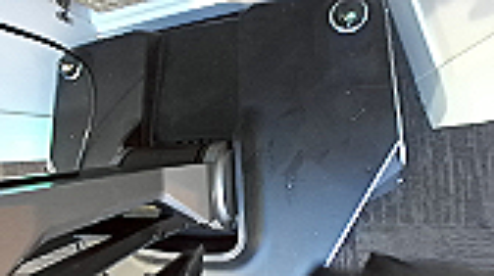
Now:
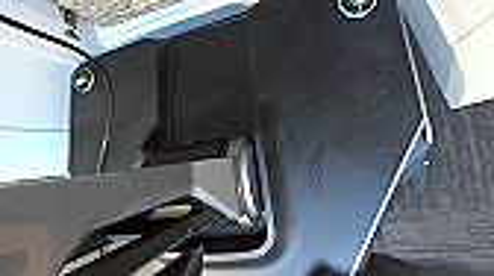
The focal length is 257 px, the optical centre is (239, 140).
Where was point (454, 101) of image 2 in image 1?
[436, 120]
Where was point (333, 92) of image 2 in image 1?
[316, 105]
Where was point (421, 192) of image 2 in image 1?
[397, 205]
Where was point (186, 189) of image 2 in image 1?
[154, 195]
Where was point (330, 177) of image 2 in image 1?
[305, 189]
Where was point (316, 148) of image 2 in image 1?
[293, 158]
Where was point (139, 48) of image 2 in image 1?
[129, 40]
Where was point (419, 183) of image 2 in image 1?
[395, 196]
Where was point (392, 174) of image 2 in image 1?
[363, 192]
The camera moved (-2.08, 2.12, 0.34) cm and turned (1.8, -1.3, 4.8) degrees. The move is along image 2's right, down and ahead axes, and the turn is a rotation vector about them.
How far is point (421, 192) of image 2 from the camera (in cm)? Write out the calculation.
In image 1: (397, 205)
Lens distortion: small
Without the rotation = (397, 205) rotated by (-1.8, 1.3, -4.8) degrees = (412, 201)
Shift in x = 412 - 421 = -9 px, too small to triangulate
Estimated depth ≈ 57.7 cm
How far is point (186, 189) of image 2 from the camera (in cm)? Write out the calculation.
In image 1: (154, 195)
Lens distortion: small
Without the rotation = (154, 195) rotated by (-1.8, 1.3, -4.8) degrees = (165, 210)
Shift in x = 165 - 186 = -21 px
Pixels from centre = 165 - 239 = -74 px
Depth = (focal length * move right - pixels from centre * move ahead) / shift = (257 * (-2.08) - (-74) * 0.34) / (-21) = (-534.56 - (-25.16)) / (-21) = -509.4 / (-21) = 24.3 cm
